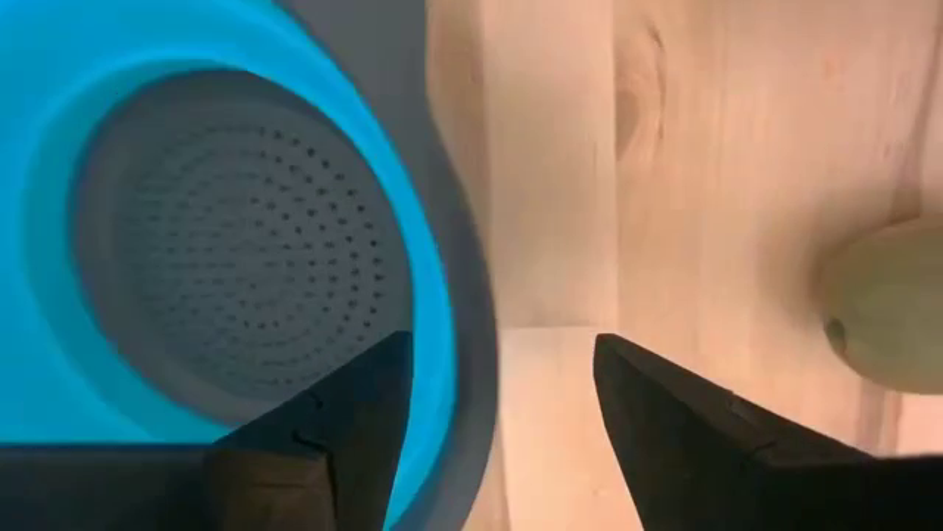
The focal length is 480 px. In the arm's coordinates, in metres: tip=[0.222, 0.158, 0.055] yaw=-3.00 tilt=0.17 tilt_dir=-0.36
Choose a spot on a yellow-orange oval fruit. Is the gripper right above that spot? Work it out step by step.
Yellow-orange oval fruit: at (881, 278)
Going straight down, the gripper lands at: (525, 273)
Gap right in the image: about 0.104 m
Gap up in the image: about 0.007 m
Image right, in the arm's axes = (cos(yaw), sin(yaw)) = (cos(-3.00), sin(-3.00)) = (-0.990, -0.141)
Image up, in the arm's axes = (-sin(yaw), cos(yaw)) = (0.141, -0.990)
Move = gap right * image right + gap up * image up = 0.104 * (-0.990, -0.141) + 0.007 * (0.141, -0.990) = (-0.102, -0.022) m
Target = tip + move = (0.222, 0.158) + (-0.102, -0.022) = (0.120, 0.136) m
Distance to move = sqrt((-0.102)^2 + (-0.022)^2) = 0.104 m
Lined up (within 0.02 m)? 0.104 >= 0.02, so no
